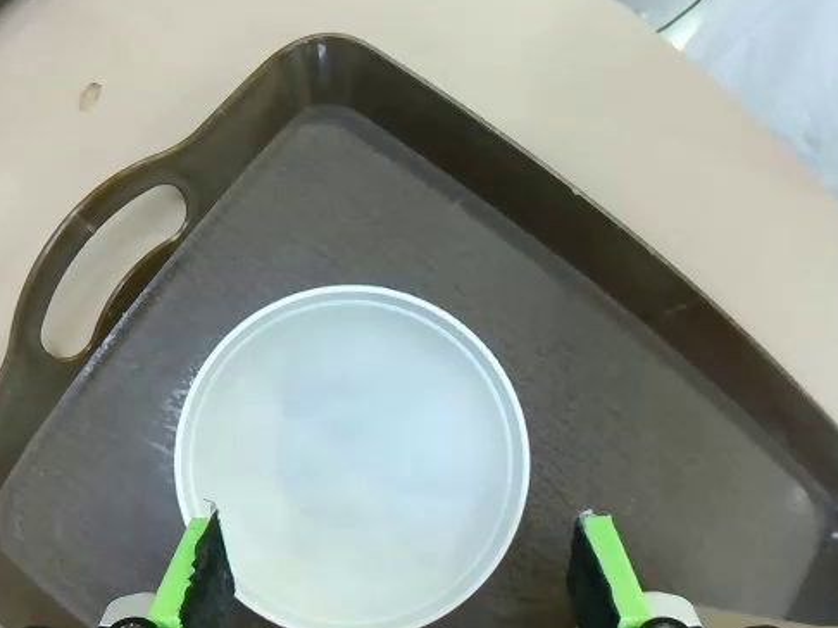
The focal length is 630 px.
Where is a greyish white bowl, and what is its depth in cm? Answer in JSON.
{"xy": [350, 461], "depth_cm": 22.7}
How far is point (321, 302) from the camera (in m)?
0.20
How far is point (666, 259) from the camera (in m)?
0.26
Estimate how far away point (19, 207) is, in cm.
24.7
